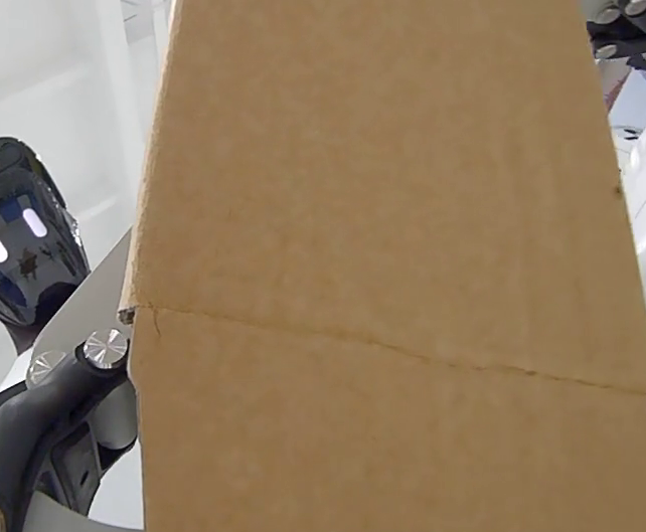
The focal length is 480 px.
From where the picture was taken, pixel (307, 148) is about 8 centimeters away.
Pixel (446, 35) and pixel (228, 195) differ in depth, and the closer of them is pixel (228, 195).
Measured in 3D, the distance from pixel (174, 226) to pixel (228, 195) is 1 centimeter.
From the viewpoint of this photo, pixel (473, 105) is 9 centimeters away.
Of pixel (4, 469) and pixel (363, 33), the one farther from the camera is pixel (363, 33).
